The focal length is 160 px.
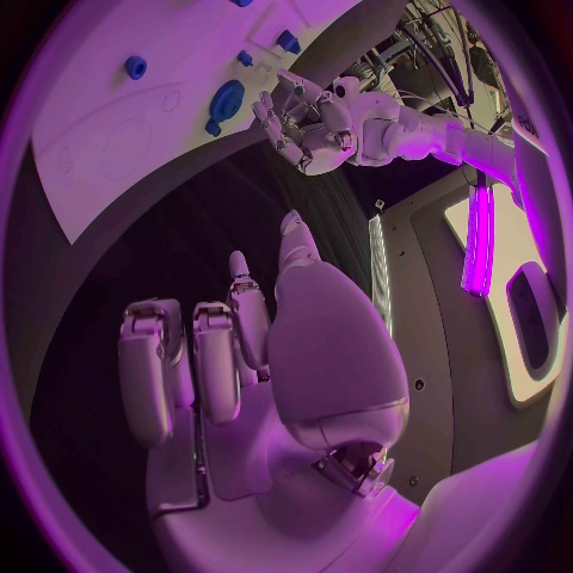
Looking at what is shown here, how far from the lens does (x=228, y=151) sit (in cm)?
34.5

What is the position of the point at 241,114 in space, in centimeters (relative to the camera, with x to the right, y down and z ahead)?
(-8.0, -27.1, 24.1)

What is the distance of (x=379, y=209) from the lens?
269.7cm

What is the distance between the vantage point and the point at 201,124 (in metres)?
0.17

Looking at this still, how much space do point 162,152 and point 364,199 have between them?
3.33 metres

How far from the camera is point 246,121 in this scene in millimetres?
280

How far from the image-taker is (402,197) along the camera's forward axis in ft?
7.55

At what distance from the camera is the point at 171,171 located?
0.21 m

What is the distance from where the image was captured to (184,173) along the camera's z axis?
0.811 feet

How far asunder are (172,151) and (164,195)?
0.303 feet

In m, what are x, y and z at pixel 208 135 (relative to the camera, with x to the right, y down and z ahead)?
(-0.127, -0.207, 0.212)

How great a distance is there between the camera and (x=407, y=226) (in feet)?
6.35

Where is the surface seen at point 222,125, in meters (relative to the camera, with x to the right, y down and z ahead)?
(-0.110, -0.235, 0.227)

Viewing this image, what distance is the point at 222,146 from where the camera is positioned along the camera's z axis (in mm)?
300
